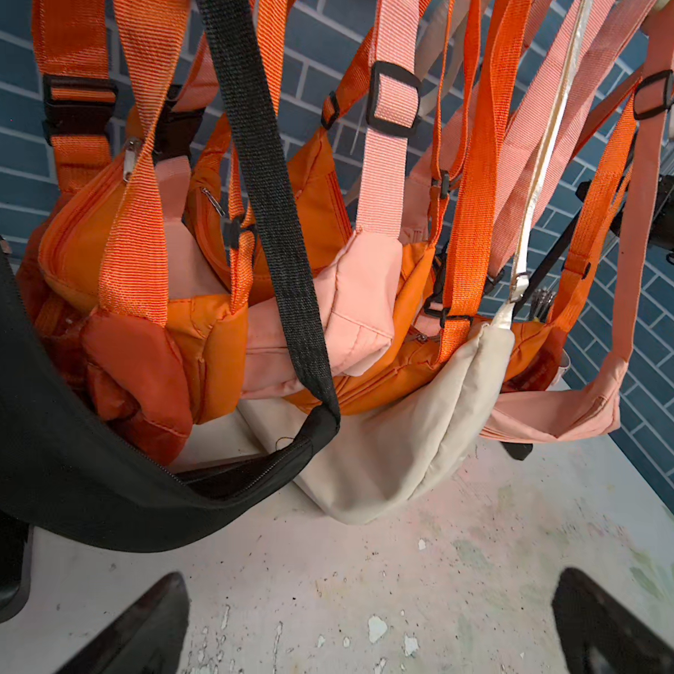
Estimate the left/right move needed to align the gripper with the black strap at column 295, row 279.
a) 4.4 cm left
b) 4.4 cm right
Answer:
a
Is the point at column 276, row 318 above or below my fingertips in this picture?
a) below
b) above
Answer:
b
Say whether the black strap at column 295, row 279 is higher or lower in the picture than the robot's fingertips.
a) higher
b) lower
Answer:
a
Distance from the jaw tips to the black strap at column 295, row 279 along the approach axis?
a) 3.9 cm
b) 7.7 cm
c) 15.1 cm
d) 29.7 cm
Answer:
c
